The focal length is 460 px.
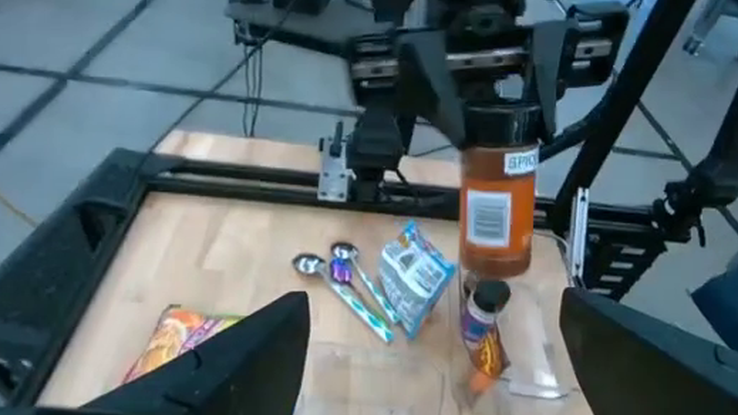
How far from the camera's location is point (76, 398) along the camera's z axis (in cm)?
52.1

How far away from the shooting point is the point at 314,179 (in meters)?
0.840

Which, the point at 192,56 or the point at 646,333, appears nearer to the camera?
the point at 646,333

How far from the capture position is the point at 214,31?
3.142 metres

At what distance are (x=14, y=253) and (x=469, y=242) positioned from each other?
1068mm

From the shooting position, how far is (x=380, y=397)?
0.566 m

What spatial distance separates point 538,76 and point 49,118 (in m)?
2.574

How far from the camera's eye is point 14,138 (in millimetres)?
2107

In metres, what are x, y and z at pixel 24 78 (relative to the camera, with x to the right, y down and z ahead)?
(-1.770, -0.661, 2.453)

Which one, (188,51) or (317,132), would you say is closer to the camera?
(317,132)

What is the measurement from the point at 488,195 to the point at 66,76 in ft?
9.548

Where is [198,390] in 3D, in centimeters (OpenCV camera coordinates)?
(-2.3, 2.5, 6.2)

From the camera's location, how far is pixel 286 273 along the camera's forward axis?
2.273 feet

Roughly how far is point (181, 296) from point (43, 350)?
16.1 centimetres

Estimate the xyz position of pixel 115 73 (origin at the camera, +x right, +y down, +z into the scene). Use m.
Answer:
(-1.392, -0.738, 2.608)

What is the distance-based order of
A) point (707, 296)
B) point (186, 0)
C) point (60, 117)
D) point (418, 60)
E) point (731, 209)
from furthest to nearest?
point (186, 0) → point (731, 209) → point (60, 117) → point (707, 296) → point (418, 60)

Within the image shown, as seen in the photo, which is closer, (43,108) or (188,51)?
(43,108)

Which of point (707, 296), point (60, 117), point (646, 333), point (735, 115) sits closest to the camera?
point (646, 333)

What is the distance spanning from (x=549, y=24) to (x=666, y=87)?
407.4 centimetres

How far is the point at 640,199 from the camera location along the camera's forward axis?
2427mm

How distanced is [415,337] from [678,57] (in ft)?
15.345

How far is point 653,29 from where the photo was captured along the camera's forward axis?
23.70 inches

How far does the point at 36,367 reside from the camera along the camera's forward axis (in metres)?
0.529
